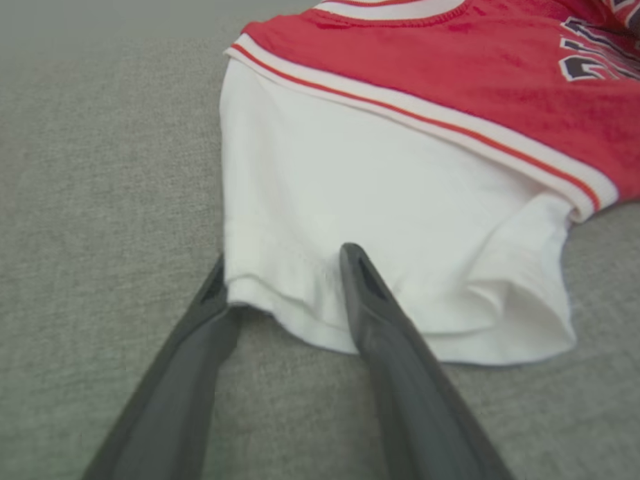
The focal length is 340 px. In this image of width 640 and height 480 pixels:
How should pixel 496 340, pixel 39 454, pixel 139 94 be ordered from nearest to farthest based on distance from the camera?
pixel 39 454, pixel 496 340, pixel 139 94

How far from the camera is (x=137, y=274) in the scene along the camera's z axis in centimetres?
9.9

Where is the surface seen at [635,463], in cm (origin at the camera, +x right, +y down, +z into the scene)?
(7.6, 5.4, 7.6)

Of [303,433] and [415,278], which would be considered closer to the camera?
[303,433]

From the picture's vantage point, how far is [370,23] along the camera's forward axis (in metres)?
0.195

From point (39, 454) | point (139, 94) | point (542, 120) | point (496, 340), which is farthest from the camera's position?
point (139, 94)

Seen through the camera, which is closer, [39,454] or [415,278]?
[39,454]

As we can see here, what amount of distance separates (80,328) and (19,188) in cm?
7.3

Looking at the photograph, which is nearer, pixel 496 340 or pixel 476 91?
pixel 496 340

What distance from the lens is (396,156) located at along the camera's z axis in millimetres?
135

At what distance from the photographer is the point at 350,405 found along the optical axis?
8.1 cm

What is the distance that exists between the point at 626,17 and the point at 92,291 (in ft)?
0.906

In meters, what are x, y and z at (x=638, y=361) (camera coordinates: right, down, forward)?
(0.088, 0.034, 0.090)

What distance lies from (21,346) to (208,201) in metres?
0.070

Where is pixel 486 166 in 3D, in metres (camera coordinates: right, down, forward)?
(0.063, -0.028, 0.130)

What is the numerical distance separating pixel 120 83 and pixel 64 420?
16.6 centimetres

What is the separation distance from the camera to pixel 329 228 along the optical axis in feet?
0.371

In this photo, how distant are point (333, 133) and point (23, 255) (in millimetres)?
121

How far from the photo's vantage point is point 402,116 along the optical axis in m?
0.146

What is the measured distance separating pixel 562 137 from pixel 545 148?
0.010 meters

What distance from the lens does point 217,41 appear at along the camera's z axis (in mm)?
209

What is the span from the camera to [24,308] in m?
0.090

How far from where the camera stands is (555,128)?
0.437 feet
